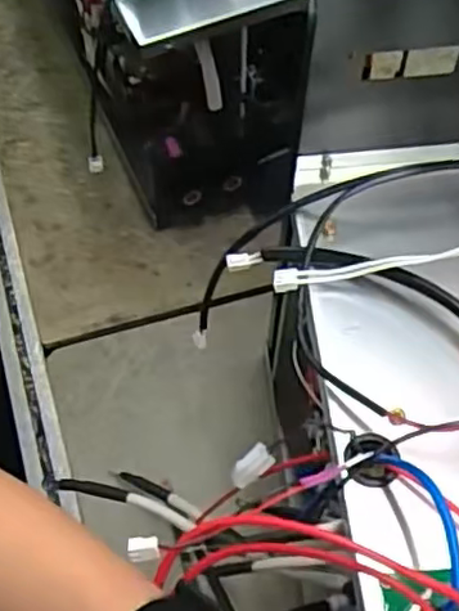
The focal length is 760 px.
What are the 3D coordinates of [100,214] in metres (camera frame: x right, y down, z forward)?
(-0.139, -0.098, 0.814)

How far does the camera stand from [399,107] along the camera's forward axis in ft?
1.651

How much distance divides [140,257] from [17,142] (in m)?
0.220

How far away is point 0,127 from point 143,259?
10.39 inches

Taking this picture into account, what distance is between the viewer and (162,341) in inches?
28.91

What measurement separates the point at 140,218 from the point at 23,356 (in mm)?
195

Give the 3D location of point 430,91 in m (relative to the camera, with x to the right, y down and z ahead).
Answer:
(0.124, -0.132, 0.490)

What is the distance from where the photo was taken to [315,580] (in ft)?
1.729

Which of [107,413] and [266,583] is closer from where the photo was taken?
[266,583]

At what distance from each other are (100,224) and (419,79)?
42.2 centimetres

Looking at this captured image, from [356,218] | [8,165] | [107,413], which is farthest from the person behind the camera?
[8,165]

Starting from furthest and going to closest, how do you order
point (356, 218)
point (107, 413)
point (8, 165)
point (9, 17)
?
point (9, 17) > point (8, 165) > point (107, 413) > point (356, 218)

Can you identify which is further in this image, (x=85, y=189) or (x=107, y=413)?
(x=85, y=189)

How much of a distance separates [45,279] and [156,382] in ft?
0.544

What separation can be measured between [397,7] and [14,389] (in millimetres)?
485

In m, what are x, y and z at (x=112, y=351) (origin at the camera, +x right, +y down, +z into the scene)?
(-0.114, 0.045, 0.728)

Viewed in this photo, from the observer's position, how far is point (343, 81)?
1.573ft

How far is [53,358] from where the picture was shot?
727 millimetres

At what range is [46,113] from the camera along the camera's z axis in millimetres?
891

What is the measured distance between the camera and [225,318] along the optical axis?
74.3 centimetres

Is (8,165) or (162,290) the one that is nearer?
(162,290)

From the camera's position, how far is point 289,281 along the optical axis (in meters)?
0.463

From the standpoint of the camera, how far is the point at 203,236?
800 mm
